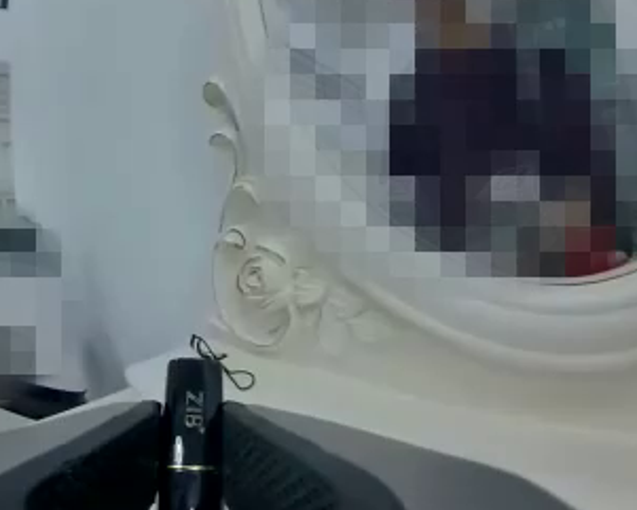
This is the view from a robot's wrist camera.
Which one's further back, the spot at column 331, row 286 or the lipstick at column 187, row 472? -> the spot at column 331, row 286
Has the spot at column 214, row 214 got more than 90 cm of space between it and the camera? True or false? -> false
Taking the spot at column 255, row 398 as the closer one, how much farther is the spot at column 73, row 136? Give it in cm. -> 38.6 cm
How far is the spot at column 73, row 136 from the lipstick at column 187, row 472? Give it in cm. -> 92.8 cm
